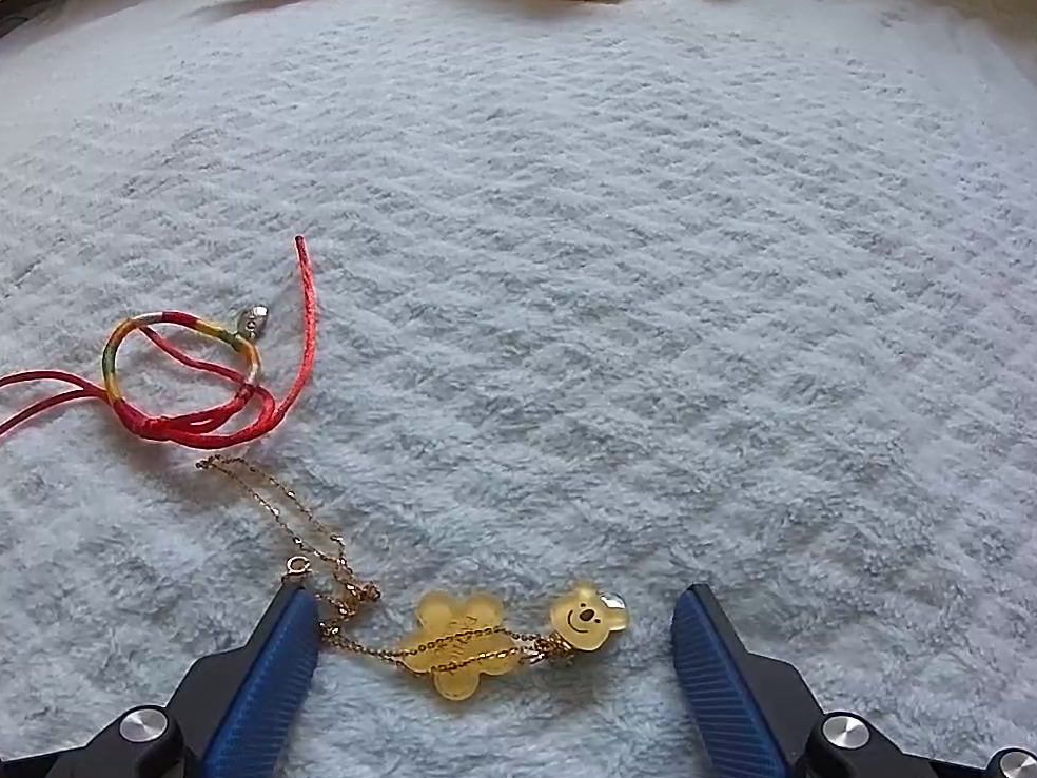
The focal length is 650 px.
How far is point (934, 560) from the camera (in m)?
0.117
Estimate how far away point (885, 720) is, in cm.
9.8
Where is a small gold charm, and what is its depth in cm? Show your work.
Pixel: (464, 626)
Edges: (417, 606), (502, 674)
Apparent size = √((502 - 417)² + (674 - 606)²) = 109 px
Real size ≈ 2.0 cm
Distance from the camera = focal length · real size / apparent size = 650 · 2.0 / 109 = 11.9 cm
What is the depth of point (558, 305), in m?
0.165
